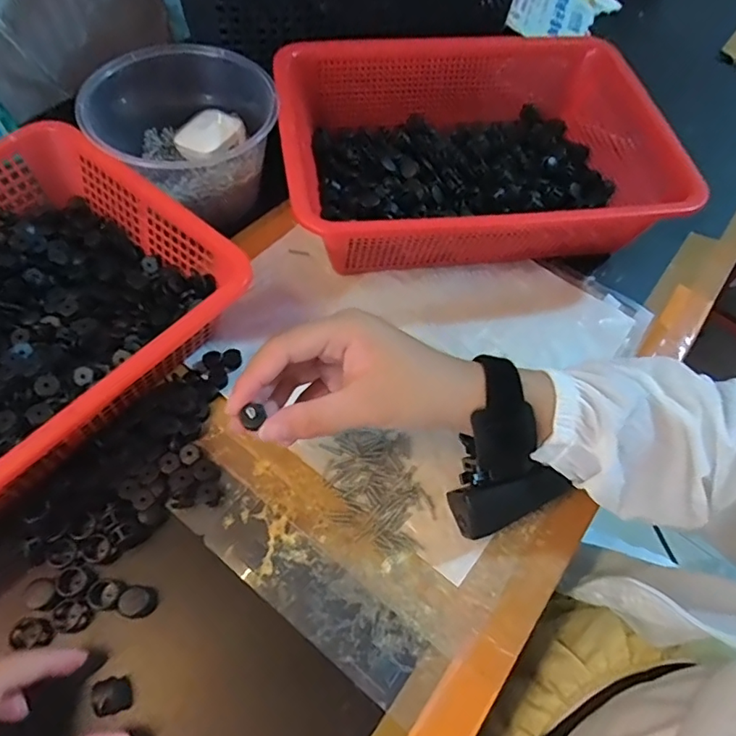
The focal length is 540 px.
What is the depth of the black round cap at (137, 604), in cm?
31.1
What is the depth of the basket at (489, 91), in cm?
46.7
